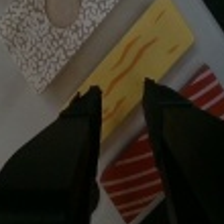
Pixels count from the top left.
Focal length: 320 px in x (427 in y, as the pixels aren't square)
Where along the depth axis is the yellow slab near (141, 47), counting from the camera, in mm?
About 165 millimeters

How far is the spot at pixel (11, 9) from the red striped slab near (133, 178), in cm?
About 9.4 centimeters

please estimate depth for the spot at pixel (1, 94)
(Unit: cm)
About 19.3 centimeters

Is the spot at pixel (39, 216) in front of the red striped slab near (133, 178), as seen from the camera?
Yes

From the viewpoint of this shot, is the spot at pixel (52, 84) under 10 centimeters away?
No

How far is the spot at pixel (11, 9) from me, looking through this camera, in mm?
About 165 millimeters

